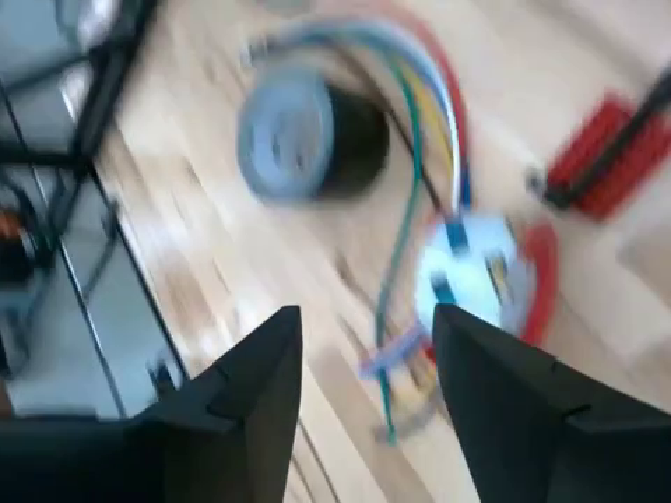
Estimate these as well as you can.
Operator: The spot at [17, 132] or the spot at [663, 60]: which one is farther away from the camera?
Robot: the spot at [17, 132]
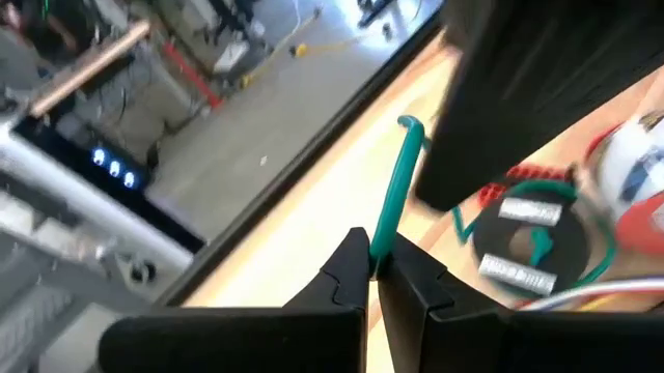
Operator: The spot at [115, 101] or the spot at [435, 274]: which one is farther away from the camera?
Robot: the spot at [115, 101]
